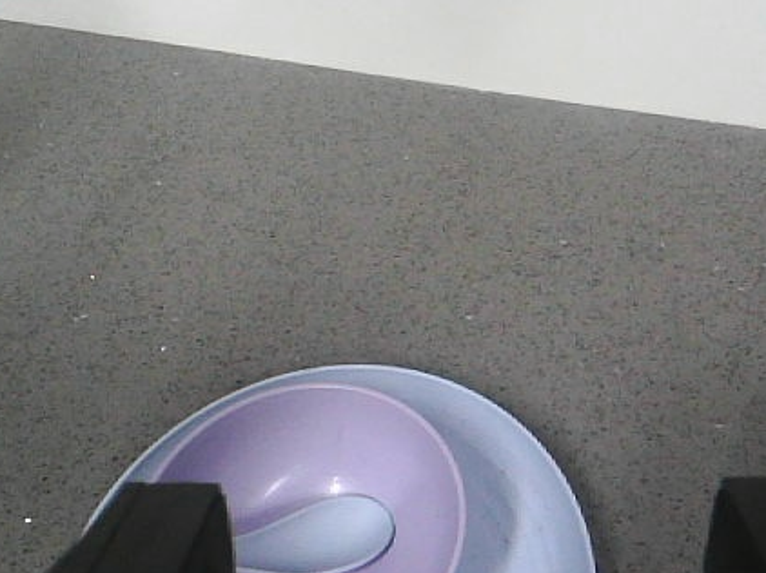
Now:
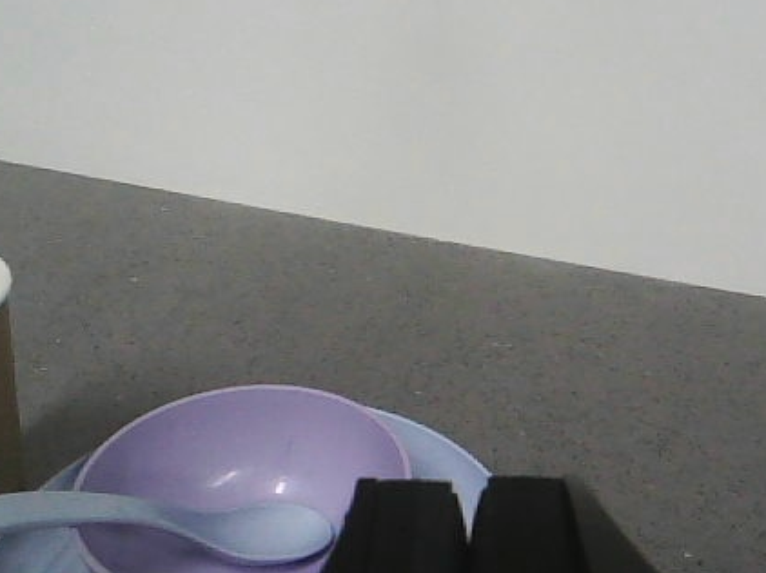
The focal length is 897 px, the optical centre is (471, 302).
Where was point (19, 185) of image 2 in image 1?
[18, 54]
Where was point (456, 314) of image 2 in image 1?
[504, 201]
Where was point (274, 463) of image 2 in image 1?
[327, 457]
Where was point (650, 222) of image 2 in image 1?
[721, 64]
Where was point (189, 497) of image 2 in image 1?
[248, 499]
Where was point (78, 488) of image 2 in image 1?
hidden
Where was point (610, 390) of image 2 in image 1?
[675, 298]
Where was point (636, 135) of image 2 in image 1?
out of view
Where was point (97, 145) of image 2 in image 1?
out of view
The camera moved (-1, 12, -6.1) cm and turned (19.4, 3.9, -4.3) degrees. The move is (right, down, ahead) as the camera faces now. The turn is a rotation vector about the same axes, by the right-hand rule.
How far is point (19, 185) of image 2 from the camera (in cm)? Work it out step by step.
Same point in image 1: (18, 54)
Lens distortion: small
With the camera's turn undone = (18, 54) rotated by (-19.4, -3.9, 4.3) degrees = (-32, 325)
Shift in y = 325 − 185 = 140 px
Pixels from centre = 325 − 302 = 23 px
Depth = (focal length × move down − pixels from centre × move ahead) ÷ shift = (897 × 12 − 23 × (-6.1)) ÷ 140 = (10764 − (-140.3)) ÷ 140 = 10904.3 ÷ 140 = 77.9 cm
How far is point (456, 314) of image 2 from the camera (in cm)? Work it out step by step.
Same point in image 1: (504, 201)
Lens distortion: small
With the camera's turn undone = (504, 201) rotated by (-19.4, -3.9, 4.3) degrees = (438, 509)
Shift in y = 509 − 314 = 195 px
Pixels from centre = 509 − 302 = 207 px
Depth = (focal length × move down − pixels from centre × move ahead) ÷ shift = (897 × 12 − 207 × (-6.1)) ÷ 195 = (10764 − (-1262.7)) ÷ 195 = 12026.7 ÷ 195 = 61.7 cm
